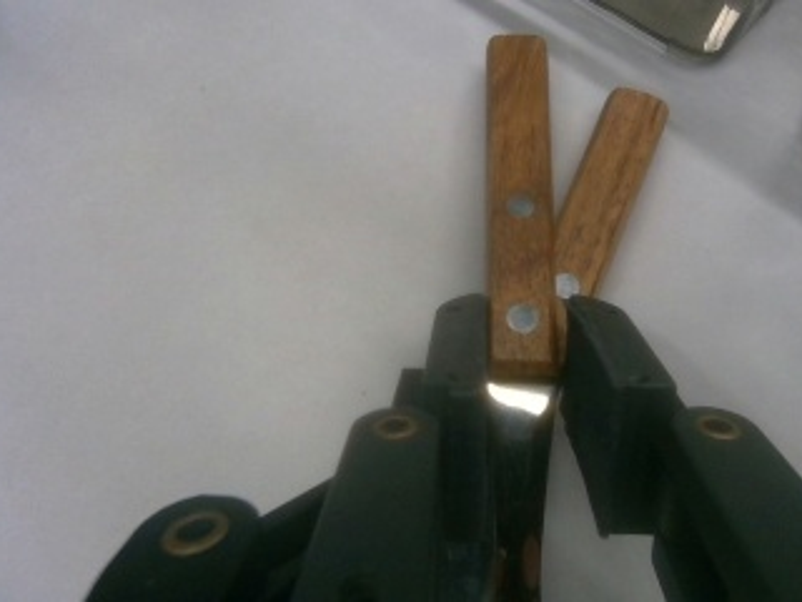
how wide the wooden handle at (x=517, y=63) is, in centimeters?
Approximately 1.1 cm.

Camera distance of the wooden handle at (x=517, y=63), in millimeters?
Maybe 117 mm.

